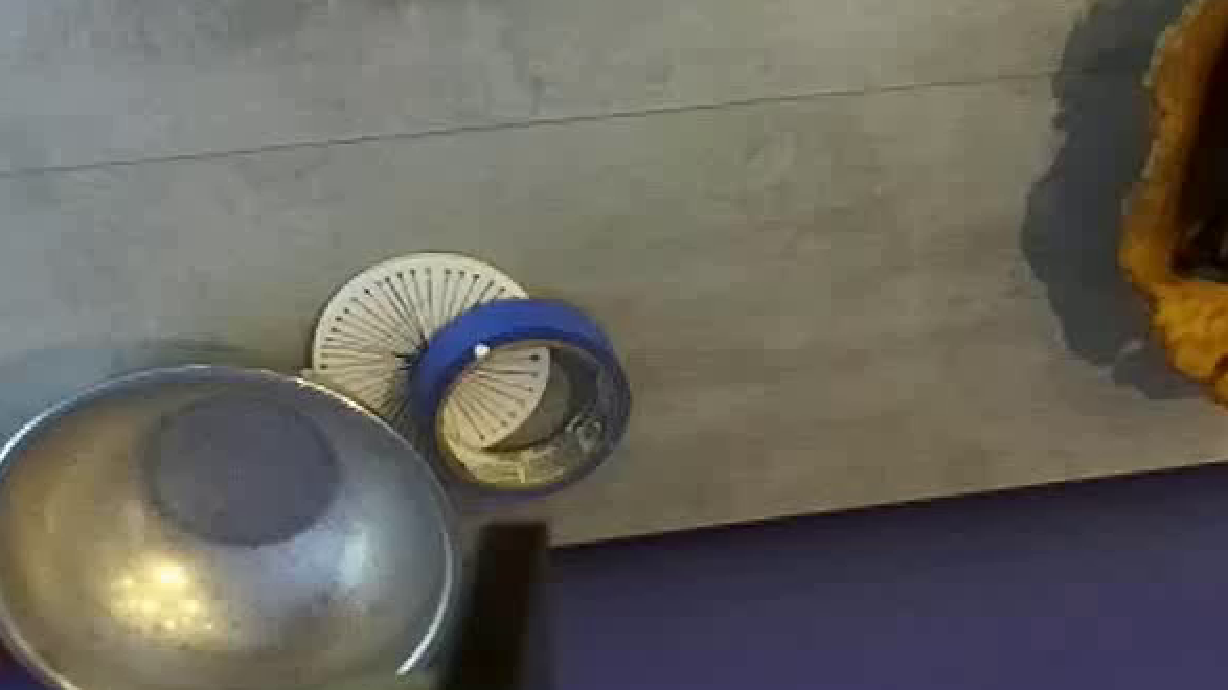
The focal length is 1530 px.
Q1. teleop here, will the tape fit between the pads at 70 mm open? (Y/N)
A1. N.

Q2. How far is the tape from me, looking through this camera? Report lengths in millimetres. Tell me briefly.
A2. 718 mm, roughly.

